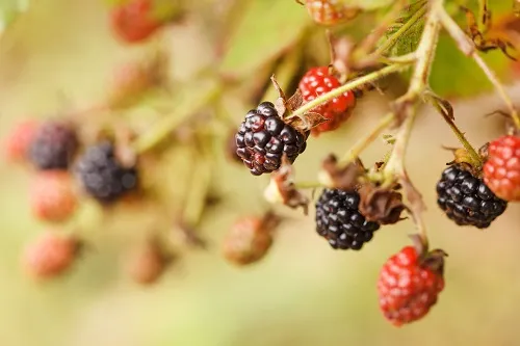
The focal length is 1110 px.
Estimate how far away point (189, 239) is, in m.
0.335
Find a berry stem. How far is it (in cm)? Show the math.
Location: (348, 87)
Endpoints: (287, 117), (409, 63)
Apparent size = √((409 − 287)² + (117 − 63)²) = 133 px
True size ≈ 2.5 cm
Depth = focal length × true size / apparent size = 1110 × 2.5 / 133 = 20.9 cm
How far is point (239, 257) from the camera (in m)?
0.307
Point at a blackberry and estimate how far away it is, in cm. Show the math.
Location: (267, 139)
Endpoints: (238, 131), (304, 150)
Apparent size = √((304 − 238)² + (150 − 131)²) = 69 px
True size ≈ 1.4 cm
Depth = focal length × true size / apparent size = 1110 × 1.4 / 69 = 22.5 cm
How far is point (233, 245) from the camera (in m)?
0.308
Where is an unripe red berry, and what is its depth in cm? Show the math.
Location: (410, 285)
Endpoints: (389, 320), (435, 250)
Apparent size = √((435 − 389)² + (320 − 250)²) = 84 px
True size ≈ 1.7 cm
Depth = focal length × true size / apparent size = 1110 × 1.7 / 84 = 22.5 cm
